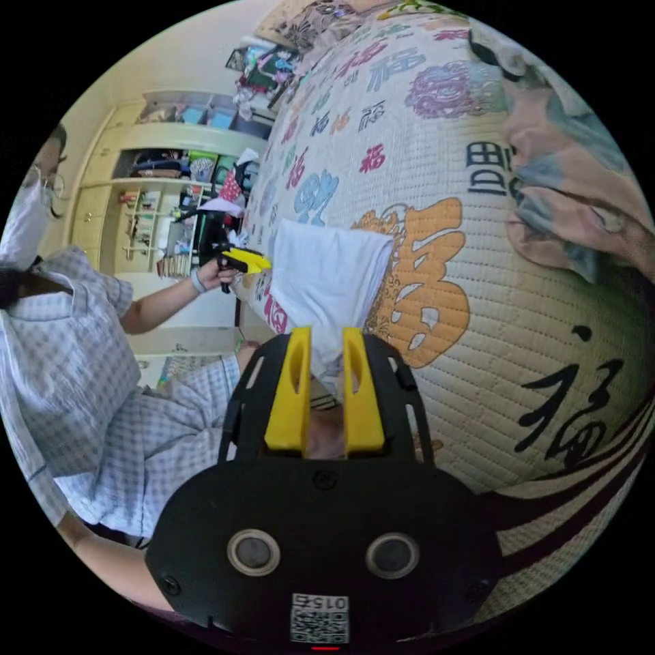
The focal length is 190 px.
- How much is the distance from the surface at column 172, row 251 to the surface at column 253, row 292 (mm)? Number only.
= 2272
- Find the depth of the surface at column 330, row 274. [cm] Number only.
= 24.3
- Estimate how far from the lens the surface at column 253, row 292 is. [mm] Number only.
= 561
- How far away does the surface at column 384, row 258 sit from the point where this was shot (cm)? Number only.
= 17.9
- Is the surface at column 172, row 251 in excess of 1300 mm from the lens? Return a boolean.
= True
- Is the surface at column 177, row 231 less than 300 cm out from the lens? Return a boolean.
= True
